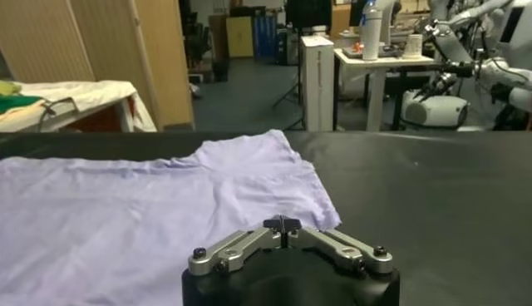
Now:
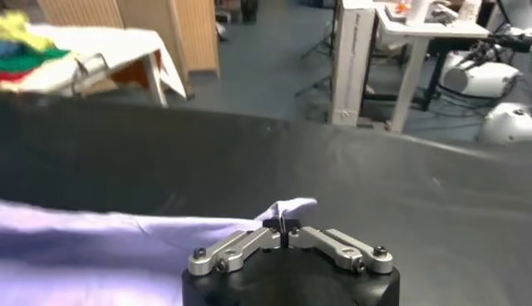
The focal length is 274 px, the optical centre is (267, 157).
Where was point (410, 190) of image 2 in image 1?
[393, 173]
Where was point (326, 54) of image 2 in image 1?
[295, 102]
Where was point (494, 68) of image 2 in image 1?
[446, 100]
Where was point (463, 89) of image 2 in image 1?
[424, 121]
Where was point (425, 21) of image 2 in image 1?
[378, 56]
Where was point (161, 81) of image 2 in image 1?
[135, 128]
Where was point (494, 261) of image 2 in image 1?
[491, 221]
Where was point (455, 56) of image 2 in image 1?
[410, 93]
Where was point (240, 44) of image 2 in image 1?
[213, 100]
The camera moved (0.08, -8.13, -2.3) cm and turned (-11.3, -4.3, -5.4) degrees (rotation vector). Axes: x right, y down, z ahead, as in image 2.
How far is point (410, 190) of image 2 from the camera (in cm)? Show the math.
Match in image 1: (393, 173)
Lens distortion: small
Corrected for the turn = (393, 173) rotated by (11.3, 4.3, 5.4) degrees = (420, 132)
Parallax in y = 132 - 190 = -58 px
Pixels from centre = 132 - 157 = -25 px
Depth = (focal length * move down - pixels from centre * move ahead) / parallax = (274 * (-8.13) - (-25) * (-2.3)) / (-58) = (-2227.62 - 57.5) / (-58) = -2285.12 / (-58) = 39.4 cm
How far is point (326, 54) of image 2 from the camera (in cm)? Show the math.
Match in image 1: (295, 102)
Lens distortion: small
Corrected for the turn = (295, 102) rotated by (11.3, 4.3, 5.4) degrees = (327, 46)
Parallax in y = 46 - 54 = -8 px, too small to triangulate
Estimated depth ≈ 334.3 cm
